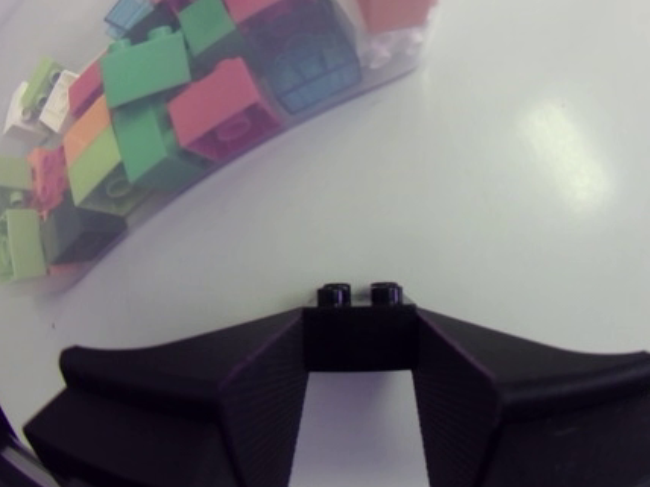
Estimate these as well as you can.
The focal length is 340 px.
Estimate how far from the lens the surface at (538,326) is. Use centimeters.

11.0 cm

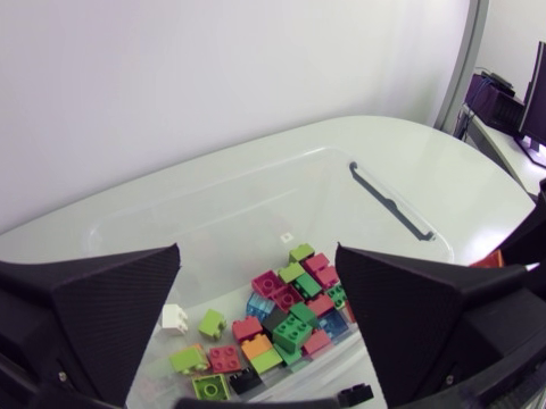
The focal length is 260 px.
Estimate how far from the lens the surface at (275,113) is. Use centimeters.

60.2 cm

